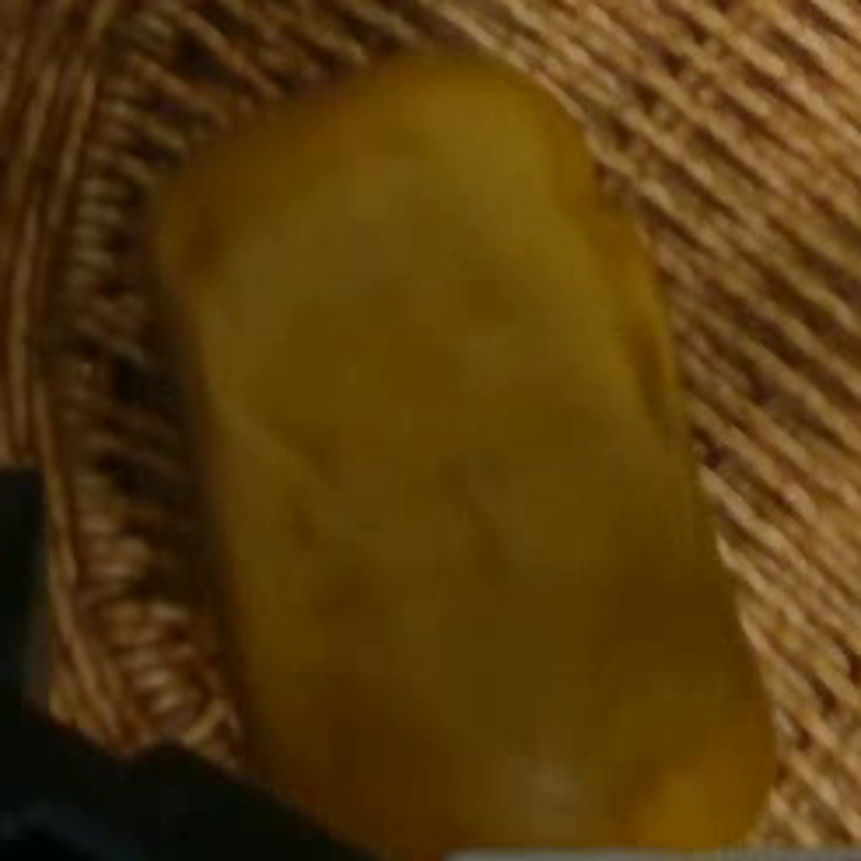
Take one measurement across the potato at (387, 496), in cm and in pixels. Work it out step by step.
True size: about 4.9 cm
Endpoints: (213, 540), (685, 422)
Size in the image = sqrt((685 - 213)^2 + (540 - 422)^2) = 487 px
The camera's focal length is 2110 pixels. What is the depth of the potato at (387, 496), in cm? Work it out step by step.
Depth = focal length * true size / size in the image = 2110 * 4.9 / 487 = 21.2 cm
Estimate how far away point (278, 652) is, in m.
0.209
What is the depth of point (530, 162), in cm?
21.4
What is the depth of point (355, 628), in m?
0.207
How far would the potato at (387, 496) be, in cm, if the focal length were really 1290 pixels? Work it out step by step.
Depth = focal length * true size / size in the image = 1290 * 4.9 / 487 = 13.0 cm
